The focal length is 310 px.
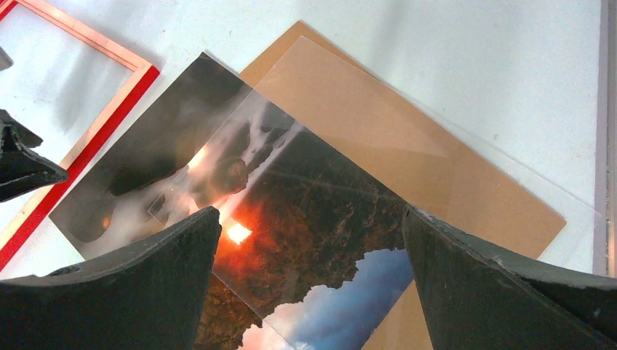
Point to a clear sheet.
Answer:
(437, 157)

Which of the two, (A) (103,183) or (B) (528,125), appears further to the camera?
(A) (103,183)

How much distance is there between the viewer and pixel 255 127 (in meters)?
0.396

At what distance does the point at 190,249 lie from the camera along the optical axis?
114mm

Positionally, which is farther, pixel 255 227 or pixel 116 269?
pixel 255 227

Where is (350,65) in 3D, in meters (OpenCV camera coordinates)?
(0.051, -0.143, 0.406)

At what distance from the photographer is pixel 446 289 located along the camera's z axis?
4.03 inches

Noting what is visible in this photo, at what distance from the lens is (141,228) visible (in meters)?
0.380

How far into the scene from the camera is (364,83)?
39.6 cm

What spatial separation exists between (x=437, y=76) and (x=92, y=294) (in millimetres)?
410

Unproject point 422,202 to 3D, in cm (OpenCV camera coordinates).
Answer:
(12.4, 2.9, 34.7)

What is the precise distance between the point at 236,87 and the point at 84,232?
26.6cm

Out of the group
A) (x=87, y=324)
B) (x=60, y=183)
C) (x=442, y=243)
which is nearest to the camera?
(x=87, y=324)

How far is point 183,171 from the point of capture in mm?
393

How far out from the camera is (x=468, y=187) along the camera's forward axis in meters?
0.346

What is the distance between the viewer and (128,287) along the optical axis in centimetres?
7.6

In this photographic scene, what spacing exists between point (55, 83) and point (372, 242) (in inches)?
19.98

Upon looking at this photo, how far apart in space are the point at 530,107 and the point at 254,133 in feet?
1.090
